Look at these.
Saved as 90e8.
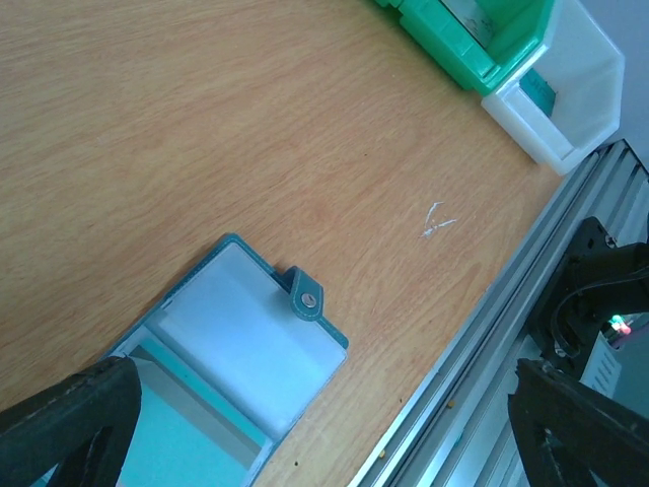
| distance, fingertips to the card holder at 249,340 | 131 millimetres |
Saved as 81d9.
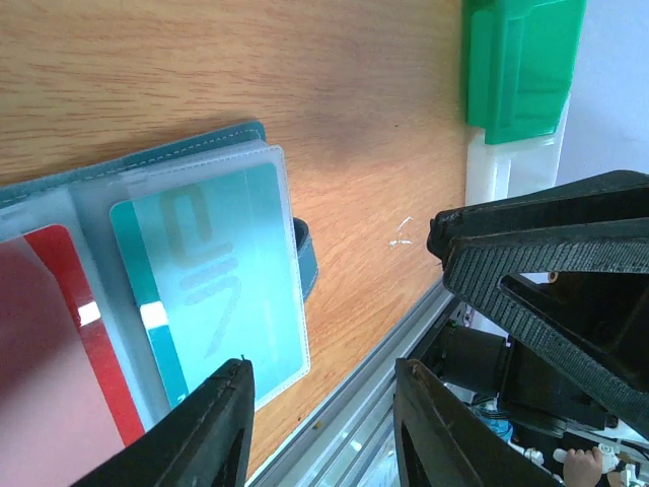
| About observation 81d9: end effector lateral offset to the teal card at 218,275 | left by 34 millimetres |
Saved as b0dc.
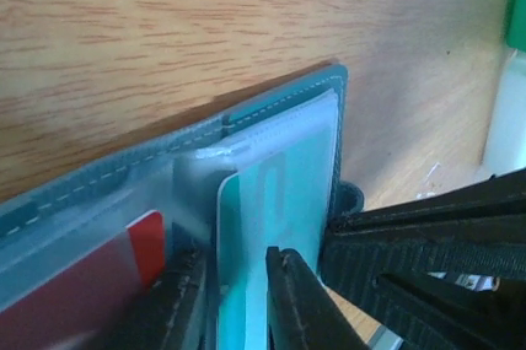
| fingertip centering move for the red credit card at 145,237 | left by 16 millimetres and up by 16 millimetres |
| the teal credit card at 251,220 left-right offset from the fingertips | right by 3 millimetres |
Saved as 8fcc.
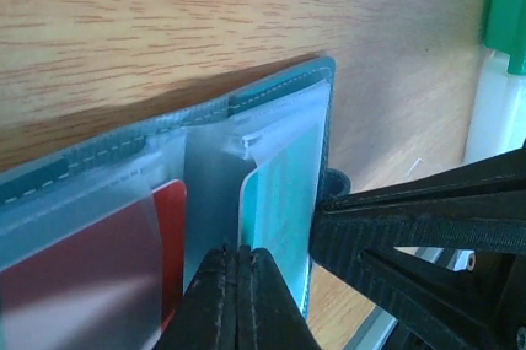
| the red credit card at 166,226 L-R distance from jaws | left by 13 millimetres |
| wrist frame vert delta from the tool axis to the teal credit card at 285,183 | up by 5 millimetres |
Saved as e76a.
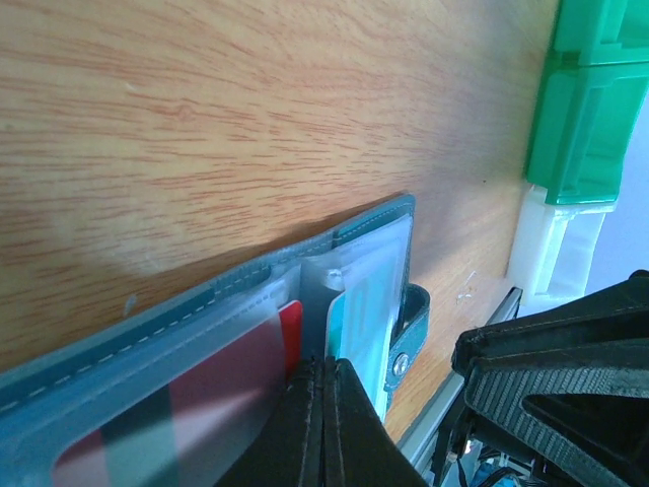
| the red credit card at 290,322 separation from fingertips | 19 millimetres |
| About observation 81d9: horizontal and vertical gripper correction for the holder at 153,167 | left by 47 millimetres and up by 43 millimetres |
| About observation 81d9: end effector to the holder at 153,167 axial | 33 millimetres |
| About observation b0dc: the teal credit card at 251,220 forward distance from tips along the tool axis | 10 millimetres |
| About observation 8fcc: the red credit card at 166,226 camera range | 87 millimetres |
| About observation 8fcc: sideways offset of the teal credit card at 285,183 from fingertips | right by 11 millimetres |
